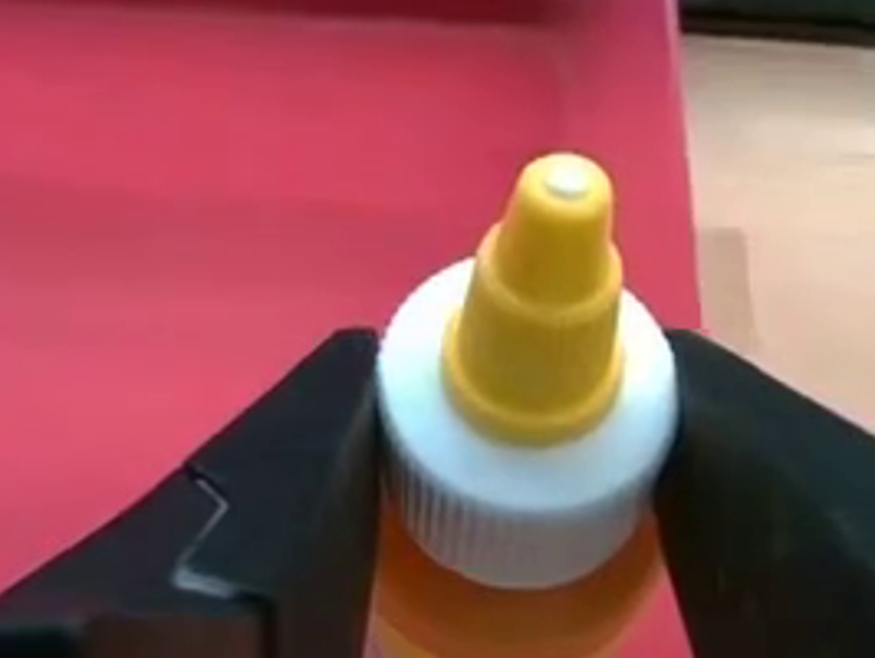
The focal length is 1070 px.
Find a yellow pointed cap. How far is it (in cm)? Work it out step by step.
Pixel: (537, 327)
Edges: (468, 299), (620, 299)
Size in the image = 620 − 468 = 152 px
Real size ≈ 1.2 cm
Depth = focal length × real size / size in the image = 1070 × 1.2 / 152 = 8.4 cm
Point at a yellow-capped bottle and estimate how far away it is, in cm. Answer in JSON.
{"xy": [527, 389], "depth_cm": 8.9}
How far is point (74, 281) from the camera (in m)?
0.221
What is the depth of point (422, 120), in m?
0.242
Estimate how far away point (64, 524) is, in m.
0.197
